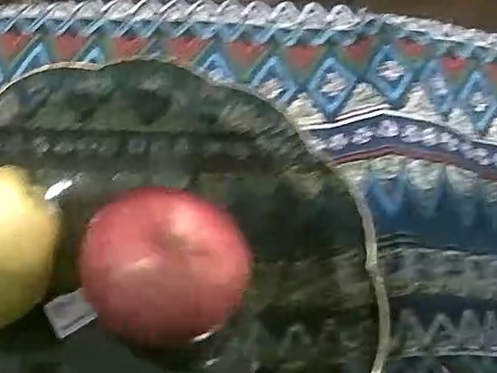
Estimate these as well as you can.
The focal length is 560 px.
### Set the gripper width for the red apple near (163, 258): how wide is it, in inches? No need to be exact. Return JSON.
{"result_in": 3}

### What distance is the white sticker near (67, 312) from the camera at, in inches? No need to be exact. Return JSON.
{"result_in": 11}

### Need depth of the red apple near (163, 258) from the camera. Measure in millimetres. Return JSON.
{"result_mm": 224}

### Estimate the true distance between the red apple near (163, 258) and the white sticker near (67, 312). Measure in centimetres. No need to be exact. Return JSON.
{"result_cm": 8}

